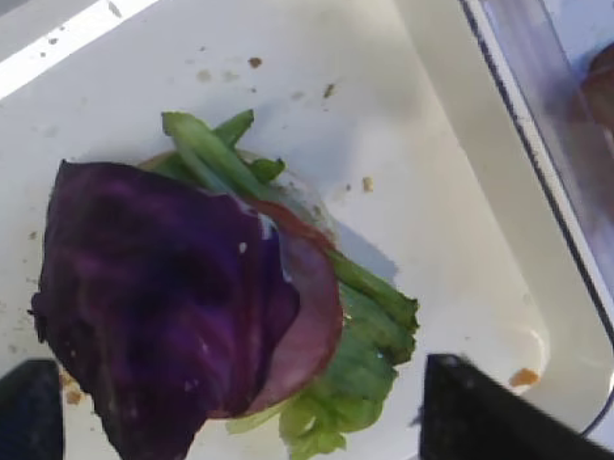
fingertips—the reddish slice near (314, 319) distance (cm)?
approx 5.9cm
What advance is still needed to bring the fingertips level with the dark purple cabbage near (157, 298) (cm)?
4.7cm.
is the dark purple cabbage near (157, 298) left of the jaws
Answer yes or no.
Yes.
